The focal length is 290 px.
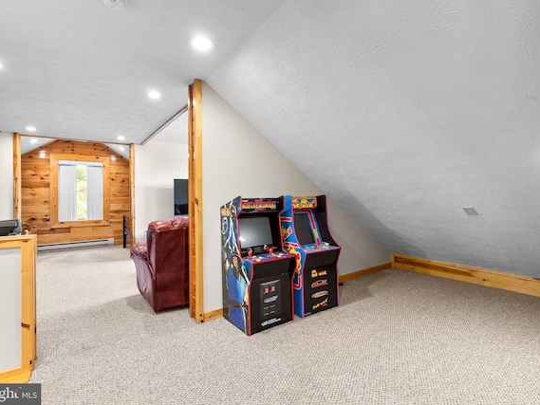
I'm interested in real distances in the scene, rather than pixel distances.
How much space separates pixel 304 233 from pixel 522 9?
2386mm

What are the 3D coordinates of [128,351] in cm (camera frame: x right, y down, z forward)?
(-109, 115, 227)

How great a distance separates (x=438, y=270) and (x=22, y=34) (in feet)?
16.8

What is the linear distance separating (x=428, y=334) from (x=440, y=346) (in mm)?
207

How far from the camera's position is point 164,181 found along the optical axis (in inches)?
253

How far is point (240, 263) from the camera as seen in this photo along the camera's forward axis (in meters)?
2.57

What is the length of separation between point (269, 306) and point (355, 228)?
2103mm

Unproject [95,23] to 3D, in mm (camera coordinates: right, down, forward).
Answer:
(-1177, -1211, 2002)

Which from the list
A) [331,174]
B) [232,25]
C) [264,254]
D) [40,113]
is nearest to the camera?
[232,25]

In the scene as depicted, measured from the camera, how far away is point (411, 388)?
1737mm

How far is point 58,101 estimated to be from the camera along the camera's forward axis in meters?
3.54

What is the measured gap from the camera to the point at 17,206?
5355 mm

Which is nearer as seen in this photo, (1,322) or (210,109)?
(1,322)

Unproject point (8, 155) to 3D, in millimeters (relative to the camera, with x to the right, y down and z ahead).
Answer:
(-4585, -830, 5244)

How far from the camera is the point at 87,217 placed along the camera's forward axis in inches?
285

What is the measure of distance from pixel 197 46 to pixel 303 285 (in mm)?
2269

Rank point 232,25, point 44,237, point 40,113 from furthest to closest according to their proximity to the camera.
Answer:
point 44,237
point 40,113
point 232,25

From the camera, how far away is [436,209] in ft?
9.74

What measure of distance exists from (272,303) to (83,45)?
2.60 meters

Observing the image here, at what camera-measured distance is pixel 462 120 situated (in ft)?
6.30

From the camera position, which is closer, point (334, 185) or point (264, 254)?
point (264, 254)

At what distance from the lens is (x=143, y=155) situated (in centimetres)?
616

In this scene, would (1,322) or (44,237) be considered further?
(44,237)
